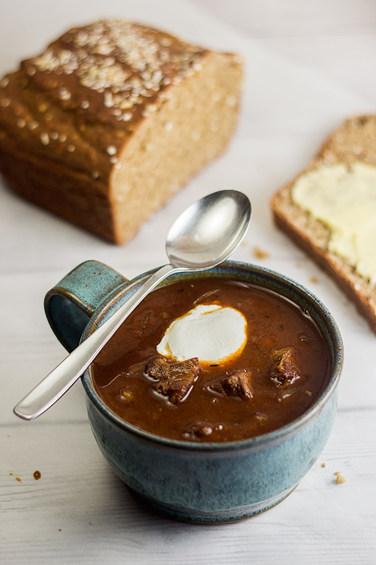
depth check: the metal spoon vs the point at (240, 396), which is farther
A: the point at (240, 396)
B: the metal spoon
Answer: B: the metal spoon
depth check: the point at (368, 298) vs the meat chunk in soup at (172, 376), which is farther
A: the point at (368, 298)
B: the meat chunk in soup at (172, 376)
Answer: A: the point at (368, 298)
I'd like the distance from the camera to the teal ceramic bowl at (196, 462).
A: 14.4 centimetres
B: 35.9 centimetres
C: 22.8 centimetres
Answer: B: 35.9 centimetres
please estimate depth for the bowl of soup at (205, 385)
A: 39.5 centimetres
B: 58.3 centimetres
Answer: A: 39.5 centimetres
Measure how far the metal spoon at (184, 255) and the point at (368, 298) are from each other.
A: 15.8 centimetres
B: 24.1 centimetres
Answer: A: 15.8 centimetres
